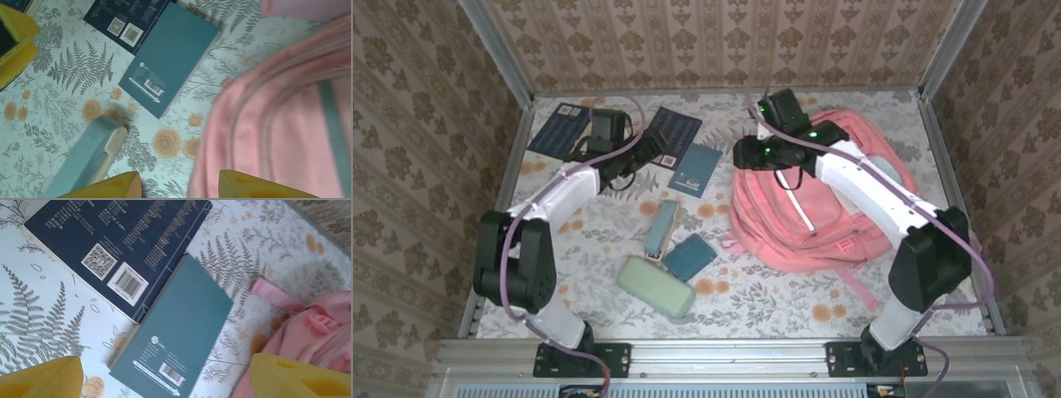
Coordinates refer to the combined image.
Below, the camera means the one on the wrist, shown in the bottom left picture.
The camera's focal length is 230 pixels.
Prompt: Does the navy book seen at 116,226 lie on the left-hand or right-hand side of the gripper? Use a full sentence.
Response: The navy book seen at 116,226 lies to the gripper's left.

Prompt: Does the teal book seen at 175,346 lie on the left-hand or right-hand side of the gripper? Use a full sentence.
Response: The teal book seen at 175,346 lies to the gripper's right.

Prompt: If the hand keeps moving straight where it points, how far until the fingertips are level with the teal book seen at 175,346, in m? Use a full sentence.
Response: The approach-axis offset between the TCP and the teal book seen at 175,346 is 0.115 m.

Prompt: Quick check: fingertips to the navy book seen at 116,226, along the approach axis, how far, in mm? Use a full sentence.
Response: Projected onto the approach axis, the distance from the fingertips to the navy book seen at 116,226 comes to 153 mm.

